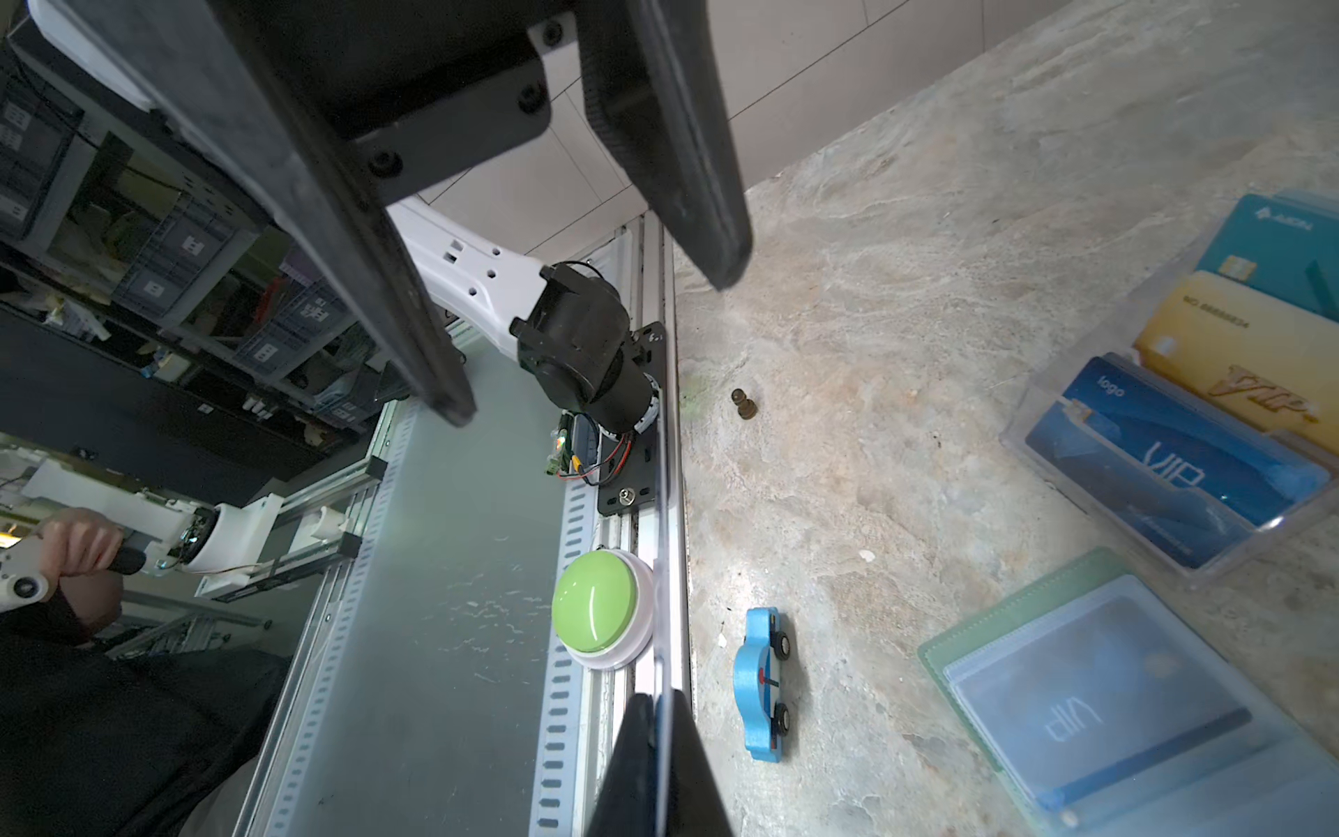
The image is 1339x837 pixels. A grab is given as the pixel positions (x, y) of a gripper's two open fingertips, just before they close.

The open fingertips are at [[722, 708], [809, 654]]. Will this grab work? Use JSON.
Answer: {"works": true}

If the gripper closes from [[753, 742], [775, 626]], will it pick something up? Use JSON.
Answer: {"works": false, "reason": "slips"}

